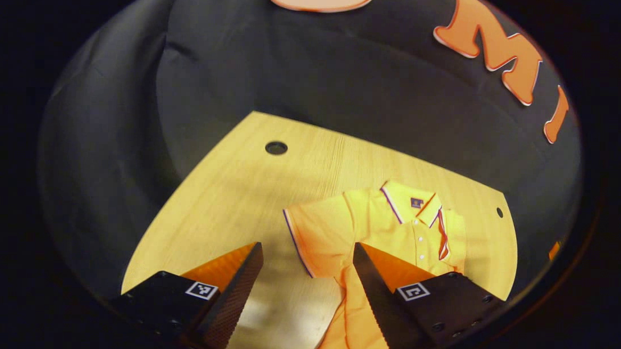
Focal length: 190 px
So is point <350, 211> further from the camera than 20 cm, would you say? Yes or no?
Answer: yes
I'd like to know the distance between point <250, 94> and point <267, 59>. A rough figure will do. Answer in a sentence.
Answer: The actual distance between point <250, 94> and point <267, 59> is close to 16 cm.
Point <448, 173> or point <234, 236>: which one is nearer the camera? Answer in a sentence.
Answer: Of point <448, 173> and point <234, 236>, the camera is closer to point <234, 236>.
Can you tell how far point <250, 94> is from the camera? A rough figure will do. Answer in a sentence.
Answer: Point <250, 94> has a depth from the camera of 53 cm.
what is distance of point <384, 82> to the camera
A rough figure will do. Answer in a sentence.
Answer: Point <384, 82> sits 39 cm from the camera.
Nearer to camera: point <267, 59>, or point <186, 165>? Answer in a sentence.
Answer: In the depth comparison of point <267, 59> and point <186, 165>, the closer one is point <267, 59>.
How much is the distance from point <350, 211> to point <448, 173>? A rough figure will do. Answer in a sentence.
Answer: Measured in 3D, the distance from point <350, 211> to point <448, 173> is 46 cm.
